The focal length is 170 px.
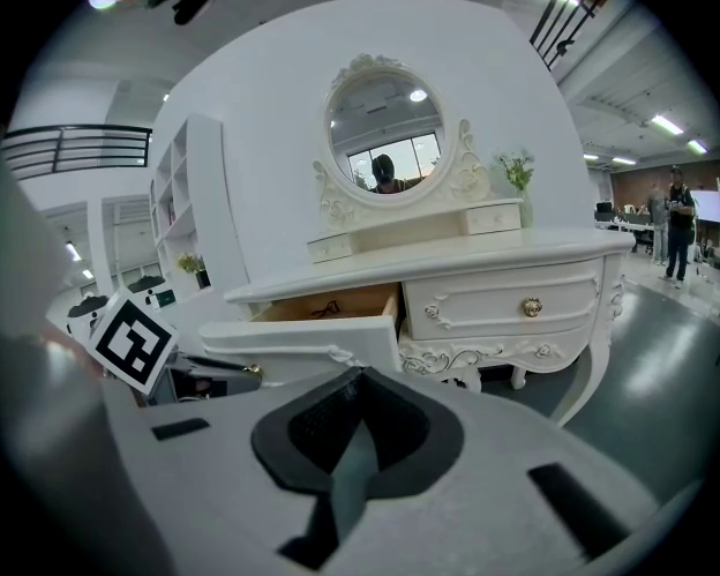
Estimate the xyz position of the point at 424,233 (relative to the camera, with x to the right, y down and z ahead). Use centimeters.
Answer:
(22.2, -18.8, 56.3)

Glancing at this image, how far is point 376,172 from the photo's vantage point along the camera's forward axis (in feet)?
1.976

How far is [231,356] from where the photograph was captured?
23.9 centimetres

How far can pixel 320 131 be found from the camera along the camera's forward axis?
570 mm

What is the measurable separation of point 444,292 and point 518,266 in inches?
4.77

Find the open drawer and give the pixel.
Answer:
(327, 328)

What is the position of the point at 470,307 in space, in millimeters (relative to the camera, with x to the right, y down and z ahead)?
(182, 34, 257)

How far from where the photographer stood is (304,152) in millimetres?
651

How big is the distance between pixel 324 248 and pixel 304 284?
0.316 metres

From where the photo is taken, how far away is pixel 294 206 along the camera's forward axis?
75.6 cm

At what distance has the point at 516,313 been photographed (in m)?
0.226

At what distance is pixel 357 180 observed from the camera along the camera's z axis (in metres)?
0.629

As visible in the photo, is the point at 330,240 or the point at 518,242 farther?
the point at 330,240

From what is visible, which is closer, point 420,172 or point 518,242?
point 518,242

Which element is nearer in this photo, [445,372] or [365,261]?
[445,372]

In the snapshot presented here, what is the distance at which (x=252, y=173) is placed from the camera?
2.554 feet

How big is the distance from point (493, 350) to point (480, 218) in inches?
14.76

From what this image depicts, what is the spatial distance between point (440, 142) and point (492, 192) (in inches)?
10.33
